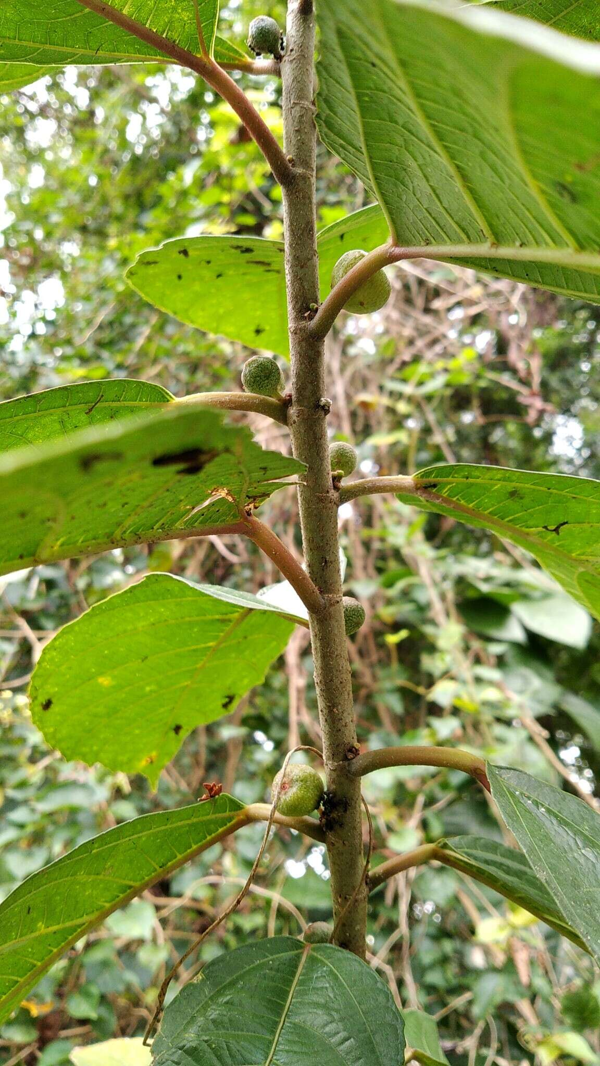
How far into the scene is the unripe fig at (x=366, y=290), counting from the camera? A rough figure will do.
28 centimetres.
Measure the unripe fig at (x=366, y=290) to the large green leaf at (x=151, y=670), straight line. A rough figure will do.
15 centimetres.
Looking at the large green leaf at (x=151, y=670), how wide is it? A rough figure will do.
5 centimetres.
